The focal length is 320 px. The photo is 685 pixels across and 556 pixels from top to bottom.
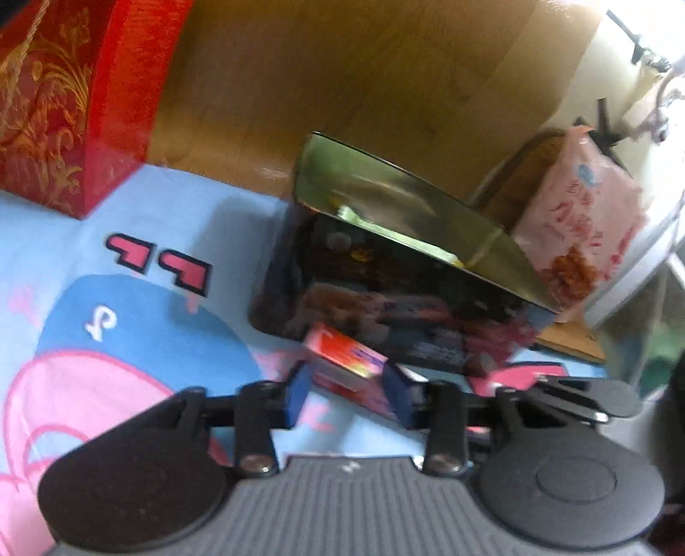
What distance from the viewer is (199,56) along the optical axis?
0.194m

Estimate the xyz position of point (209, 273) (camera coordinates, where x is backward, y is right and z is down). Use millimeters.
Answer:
(-184, -87, -12)

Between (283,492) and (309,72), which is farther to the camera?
(309,72)

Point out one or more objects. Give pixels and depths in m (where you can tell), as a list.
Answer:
- wall (603, 70)
- dark box (385, 299): 0.166 m

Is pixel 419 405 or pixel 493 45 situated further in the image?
pixel 493 45

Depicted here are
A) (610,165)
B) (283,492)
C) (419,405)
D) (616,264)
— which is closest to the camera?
(283,492)

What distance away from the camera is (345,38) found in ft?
0.670

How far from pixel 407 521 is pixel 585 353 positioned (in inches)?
18.87

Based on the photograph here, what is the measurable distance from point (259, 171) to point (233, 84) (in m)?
0.090

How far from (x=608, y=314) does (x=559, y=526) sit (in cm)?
71.0

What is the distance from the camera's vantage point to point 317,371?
0.158 meters

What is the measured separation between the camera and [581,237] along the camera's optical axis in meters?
0.308

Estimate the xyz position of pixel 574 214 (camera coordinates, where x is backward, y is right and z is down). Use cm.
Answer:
(-29.8, 26.2, -9.2)

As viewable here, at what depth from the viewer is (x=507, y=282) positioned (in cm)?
25.3

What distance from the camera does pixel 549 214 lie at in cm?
31.1

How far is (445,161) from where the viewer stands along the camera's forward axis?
0.316m

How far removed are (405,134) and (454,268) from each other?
0.196 m

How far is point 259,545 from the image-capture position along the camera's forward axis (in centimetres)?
3.7
